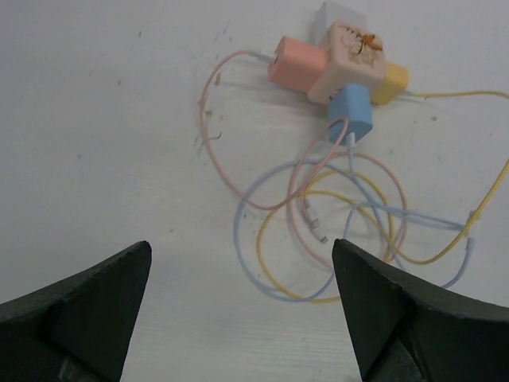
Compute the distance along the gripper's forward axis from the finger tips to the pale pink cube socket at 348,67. 18.2 cm
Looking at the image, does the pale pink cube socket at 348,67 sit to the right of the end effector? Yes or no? yes
